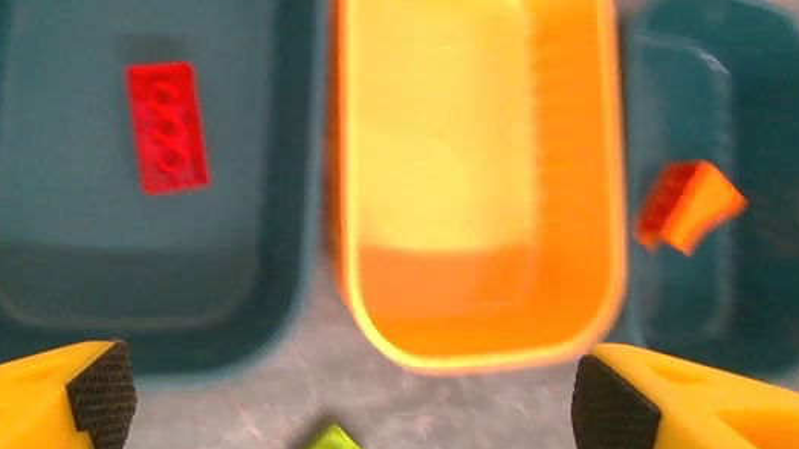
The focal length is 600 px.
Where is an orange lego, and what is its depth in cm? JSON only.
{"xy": [691, 199], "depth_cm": 39.5}
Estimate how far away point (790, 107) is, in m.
0.414
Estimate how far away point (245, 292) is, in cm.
32.7
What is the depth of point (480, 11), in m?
0.392
